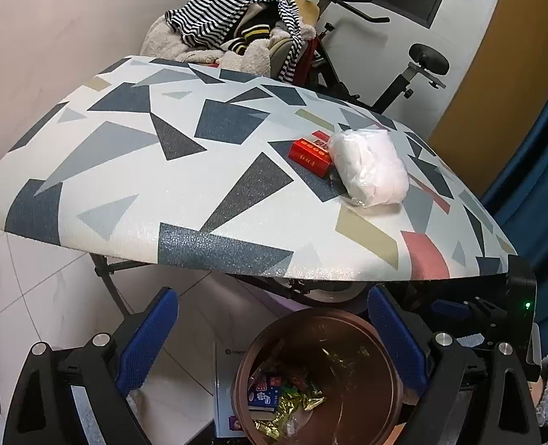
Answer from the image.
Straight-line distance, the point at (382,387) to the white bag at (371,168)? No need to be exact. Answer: around 356 mm
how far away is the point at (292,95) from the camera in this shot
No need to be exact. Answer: around 549 mm
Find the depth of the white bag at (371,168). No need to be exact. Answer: around 281 mm
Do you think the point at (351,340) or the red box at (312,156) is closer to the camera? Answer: the red box at (312,156)
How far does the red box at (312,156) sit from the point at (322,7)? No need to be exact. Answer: around 1210 mm
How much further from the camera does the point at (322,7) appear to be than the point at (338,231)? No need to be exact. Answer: around 668 mm
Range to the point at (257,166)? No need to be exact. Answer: around 301 mm
